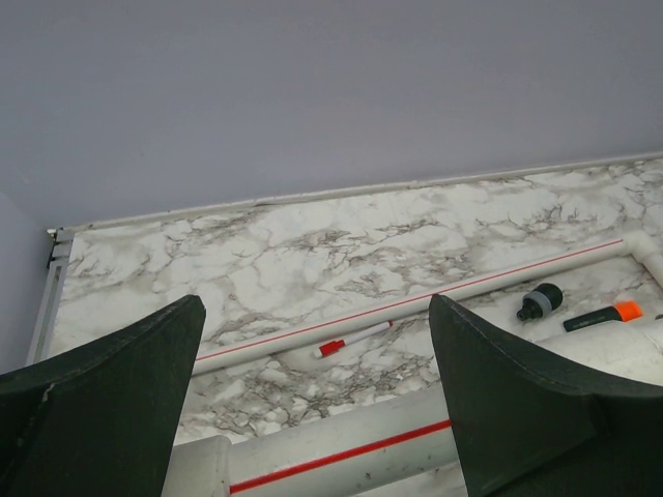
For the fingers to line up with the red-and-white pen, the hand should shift 0.007 metres to the right.
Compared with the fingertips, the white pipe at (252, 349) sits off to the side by 0.100 metres to the left.
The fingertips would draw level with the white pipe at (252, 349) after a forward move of 0.161 metres.
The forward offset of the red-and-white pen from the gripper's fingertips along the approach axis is 0.167 metres.
